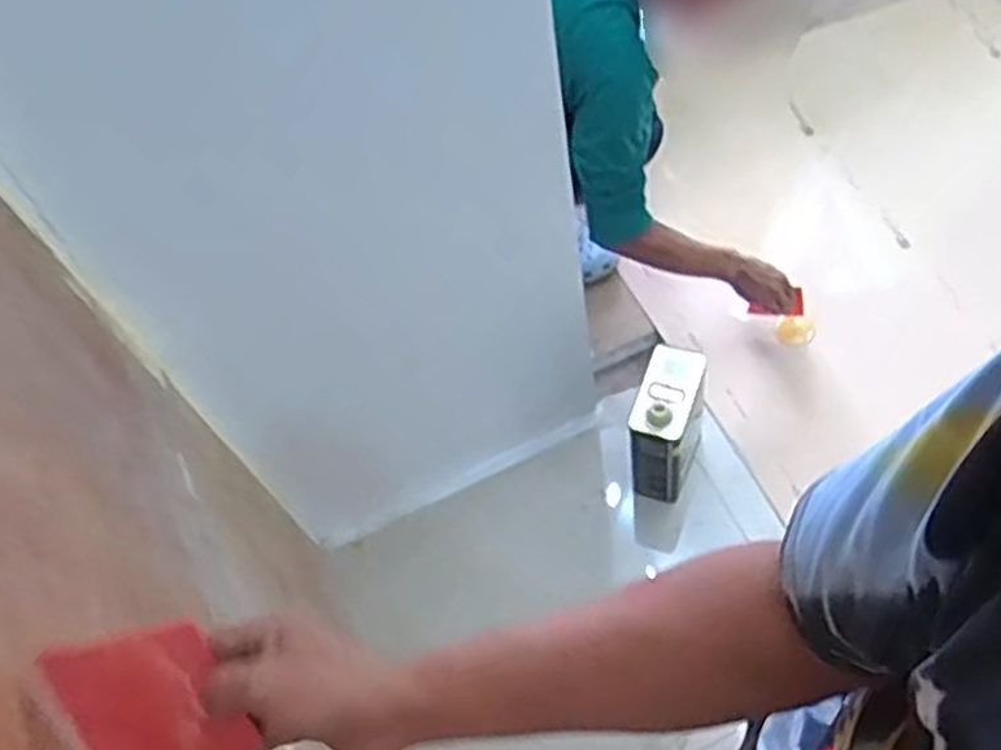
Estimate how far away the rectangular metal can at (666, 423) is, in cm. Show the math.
Edge pixels: (684, 349), (647, 500)
Real size ~ 26.4 cm
Apparent size = sqrt((684 - 647)**2 + (500 - 349)**2) = 155 px
Focal length ~ 900 px
Distance = focal length * real size / apparent size = 900 * 26.4 / 155 = 153.3 cm
